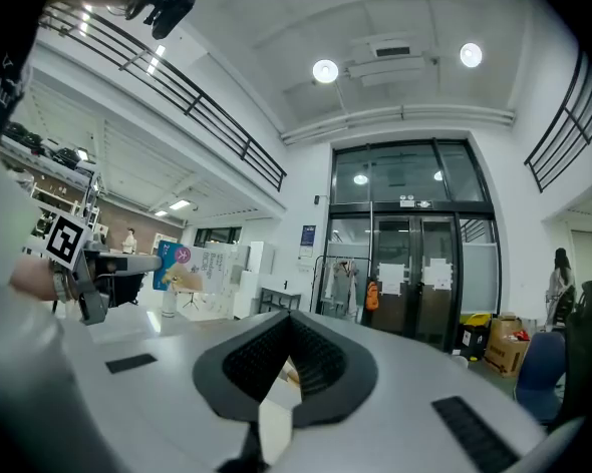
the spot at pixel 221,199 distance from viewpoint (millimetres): 3642
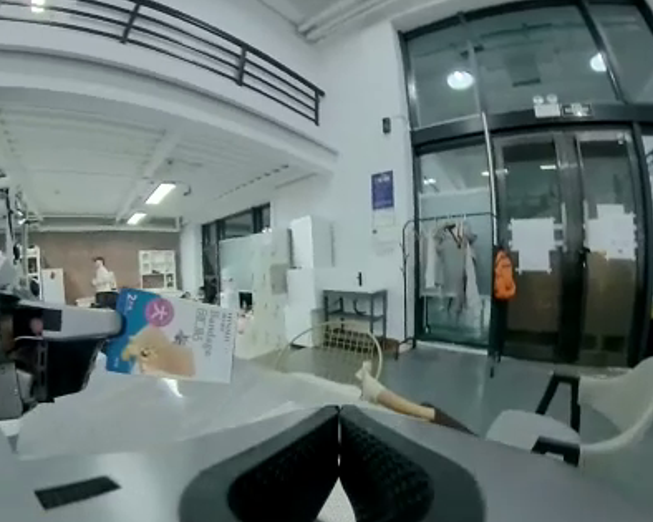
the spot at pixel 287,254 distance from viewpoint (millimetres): 3526
